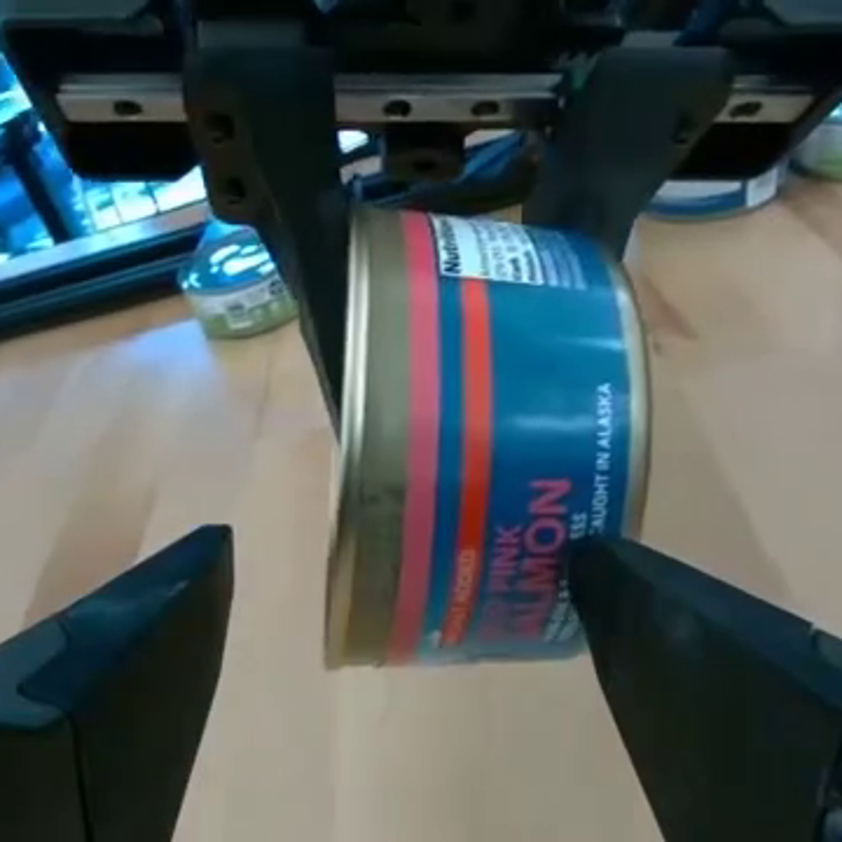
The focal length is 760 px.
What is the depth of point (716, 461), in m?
0.269
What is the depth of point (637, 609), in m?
0.085
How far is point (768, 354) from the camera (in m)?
0.304
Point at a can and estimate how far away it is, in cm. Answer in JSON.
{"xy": [492, 410], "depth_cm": 10.9}
